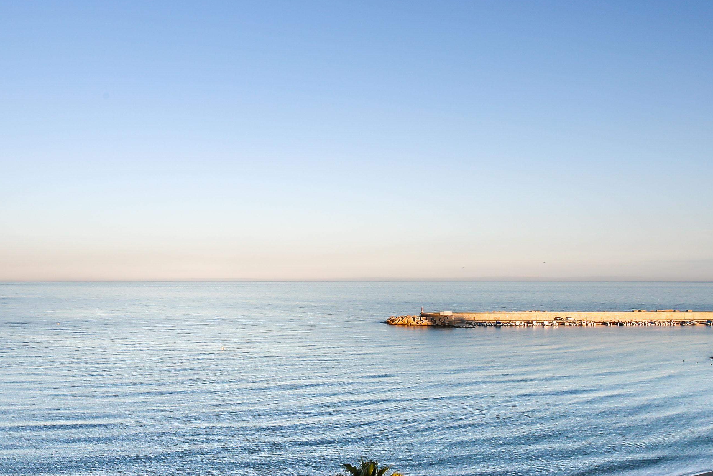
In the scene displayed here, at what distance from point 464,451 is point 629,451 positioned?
13.1 meters

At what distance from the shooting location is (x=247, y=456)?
185 feet

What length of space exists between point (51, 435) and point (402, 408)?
34025mm

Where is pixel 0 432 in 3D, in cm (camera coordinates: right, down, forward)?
(-3152, 1742, 6360)

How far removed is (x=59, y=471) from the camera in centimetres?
5175

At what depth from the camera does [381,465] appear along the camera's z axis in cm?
4811

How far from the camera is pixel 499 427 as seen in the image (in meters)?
67.0

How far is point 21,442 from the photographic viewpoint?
197ft

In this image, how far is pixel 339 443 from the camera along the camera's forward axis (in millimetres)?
60447

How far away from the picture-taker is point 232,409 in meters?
75.8

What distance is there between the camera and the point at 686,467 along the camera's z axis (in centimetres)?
5450

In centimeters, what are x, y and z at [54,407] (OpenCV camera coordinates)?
(-3176, 1803, 7578)

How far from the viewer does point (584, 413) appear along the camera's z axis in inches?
2911

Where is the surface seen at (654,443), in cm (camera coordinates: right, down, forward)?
(2474, 1737, 6194)
